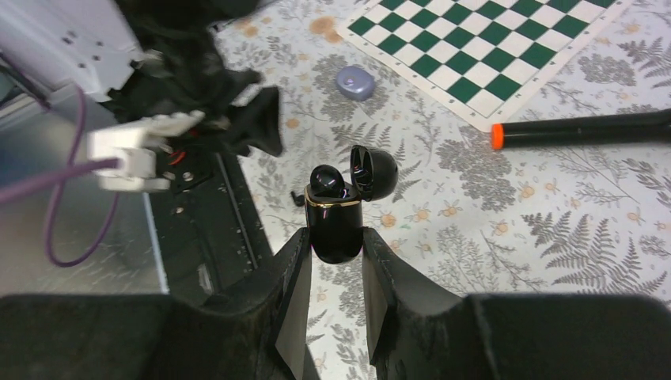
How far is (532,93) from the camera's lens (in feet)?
1.552

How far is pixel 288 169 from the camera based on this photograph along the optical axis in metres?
0.506

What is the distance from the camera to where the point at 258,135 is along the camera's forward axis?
33.4 cm

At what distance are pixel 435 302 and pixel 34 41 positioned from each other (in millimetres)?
504

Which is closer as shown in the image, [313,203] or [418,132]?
[313,203]

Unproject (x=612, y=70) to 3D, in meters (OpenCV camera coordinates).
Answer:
(0.374, -0.169, 0.463)

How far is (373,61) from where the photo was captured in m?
0.557

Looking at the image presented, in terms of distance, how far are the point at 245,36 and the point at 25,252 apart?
1.721 feet

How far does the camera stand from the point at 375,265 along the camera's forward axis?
0.327 ft

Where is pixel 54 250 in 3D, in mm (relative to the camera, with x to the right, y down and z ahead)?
(-451, 90, 536)

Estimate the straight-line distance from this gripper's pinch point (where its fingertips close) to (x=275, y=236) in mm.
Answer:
331

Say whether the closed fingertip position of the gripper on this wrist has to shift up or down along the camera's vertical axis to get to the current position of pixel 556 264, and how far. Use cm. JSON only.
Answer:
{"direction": "down", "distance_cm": 6.1}

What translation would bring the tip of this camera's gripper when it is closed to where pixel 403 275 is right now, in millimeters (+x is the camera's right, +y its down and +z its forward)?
(18, 3, -59)

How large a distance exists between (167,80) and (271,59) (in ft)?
1.221

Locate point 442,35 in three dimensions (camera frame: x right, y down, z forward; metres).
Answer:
(0.168, -0.256, 0.549)

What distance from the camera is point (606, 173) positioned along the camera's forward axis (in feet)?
1.343

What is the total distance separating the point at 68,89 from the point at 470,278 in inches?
32.94

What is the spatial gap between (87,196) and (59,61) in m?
0.257

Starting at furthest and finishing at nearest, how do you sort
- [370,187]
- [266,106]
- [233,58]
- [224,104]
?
1. [233,58]
2. [266,106]
3. [224,104]
4. [370,187]

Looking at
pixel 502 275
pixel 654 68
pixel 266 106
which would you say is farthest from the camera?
pixel 654 68

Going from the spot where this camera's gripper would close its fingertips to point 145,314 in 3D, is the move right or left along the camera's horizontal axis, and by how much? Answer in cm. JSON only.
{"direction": "left", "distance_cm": 1.8}

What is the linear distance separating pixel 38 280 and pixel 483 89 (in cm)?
72.9

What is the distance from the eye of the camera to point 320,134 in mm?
521

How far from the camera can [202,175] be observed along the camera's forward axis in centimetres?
52.8

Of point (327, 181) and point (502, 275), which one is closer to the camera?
point (327, 181)

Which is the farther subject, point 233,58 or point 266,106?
point 233,58

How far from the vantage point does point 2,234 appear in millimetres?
574
